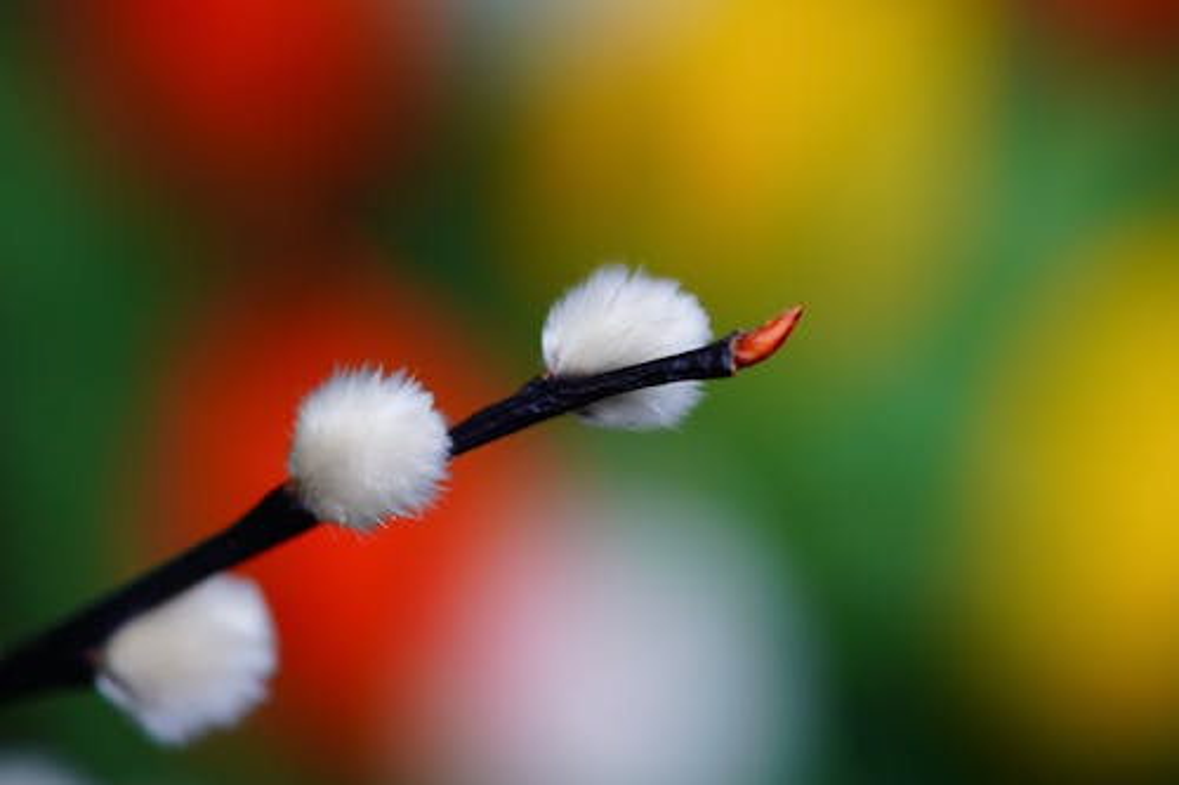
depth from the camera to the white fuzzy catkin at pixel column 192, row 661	21.1 cm
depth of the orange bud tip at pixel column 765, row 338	19.0 cm
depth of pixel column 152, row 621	21.1 cm
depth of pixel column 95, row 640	21.3 cm
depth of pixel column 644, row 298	19.8 cm
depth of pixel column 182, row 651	21.1 cm
